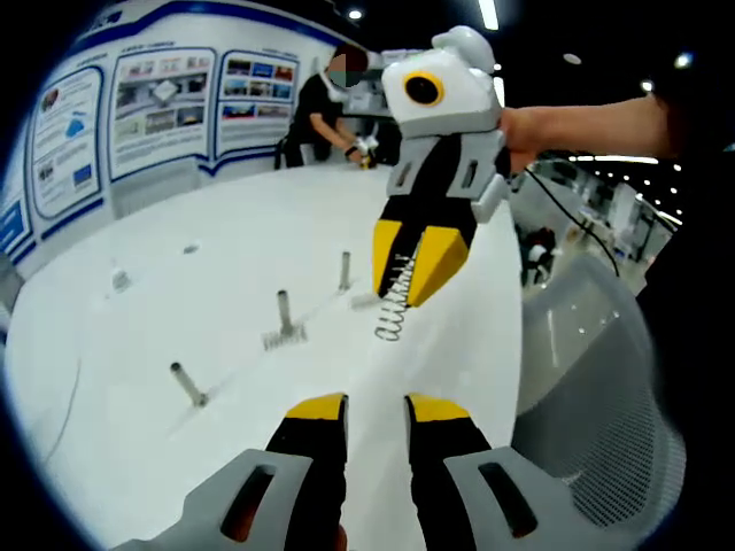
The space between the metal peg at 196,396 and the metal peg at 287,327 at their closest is 11.7 centimeters.
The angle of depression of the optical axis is 33°.
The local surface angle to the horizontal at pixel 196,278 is 0°.
